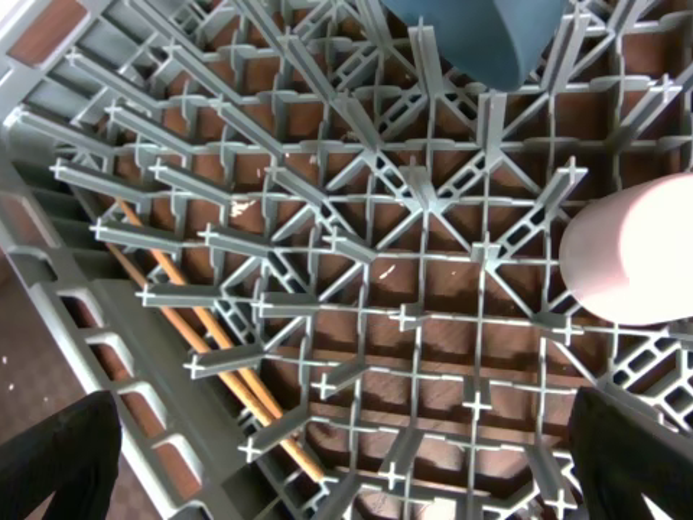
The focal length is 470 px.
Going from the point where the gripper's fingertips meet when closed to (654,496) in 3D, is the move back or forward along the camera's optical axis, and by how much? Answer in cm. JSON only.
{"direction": "back", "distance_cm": 2.8}

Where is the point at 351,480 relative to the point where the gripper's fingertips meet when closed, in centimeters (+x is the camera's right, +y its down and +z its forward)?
(0.3, 10.4, 20.0)

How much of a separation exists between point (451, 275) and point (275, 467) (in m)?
0.178

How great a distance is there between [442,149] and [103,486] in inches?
10.77

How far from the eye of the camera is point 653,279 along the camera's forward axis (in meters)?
0.192

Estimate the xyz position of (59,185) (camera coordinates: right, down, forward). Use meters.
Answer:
(-0.233, -0.060, 0.378)

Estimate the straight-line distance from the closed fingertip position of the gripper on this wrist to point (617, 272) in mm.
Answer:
161

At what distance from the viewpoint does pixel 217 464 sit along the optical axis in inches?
11.36

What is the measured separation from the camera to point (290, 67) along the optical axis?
34.6cm

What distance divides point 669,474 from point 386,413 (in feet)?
0.860

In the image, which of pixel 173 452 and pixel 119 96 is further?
pixel 119 96

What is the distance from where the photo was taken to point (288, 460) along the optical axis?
0.325m

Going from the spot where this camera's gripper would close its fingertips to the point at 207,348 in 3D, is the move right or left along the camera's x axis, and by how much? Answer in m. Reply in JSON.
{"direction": "left", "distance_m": 0.098}

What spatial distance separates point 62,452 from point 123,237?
25.2 cm

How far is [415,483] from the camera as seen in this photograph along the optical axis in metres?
0.307

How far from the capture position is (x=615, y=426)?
75mm

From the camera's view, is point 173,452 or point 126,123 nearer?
point 173,452

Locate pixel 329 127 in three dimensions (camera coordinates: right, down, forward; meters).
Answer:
(-0.012, -0.094, 0.333)

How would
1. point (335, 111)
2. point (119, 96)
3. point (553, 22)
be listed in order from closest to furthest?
point (553, 22)
point (335, 111)
point (119, 96)

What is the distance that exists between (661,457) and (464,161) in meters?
0.261

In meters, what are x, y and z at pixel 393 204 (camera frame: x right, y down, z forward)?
(0.032, -0.038, 0.316)

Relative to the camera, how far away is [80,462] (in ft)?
0.232

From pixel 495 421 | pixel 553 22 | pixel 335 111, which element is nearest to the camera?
pixel 553 22

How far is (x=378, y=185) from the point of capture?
0.320 m

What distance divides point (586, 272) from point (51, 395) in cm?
41.2

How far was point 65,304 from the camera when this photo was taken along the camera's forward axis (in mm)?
305

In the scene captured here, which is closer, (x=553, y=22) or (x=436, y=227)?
(x=553, y=22)
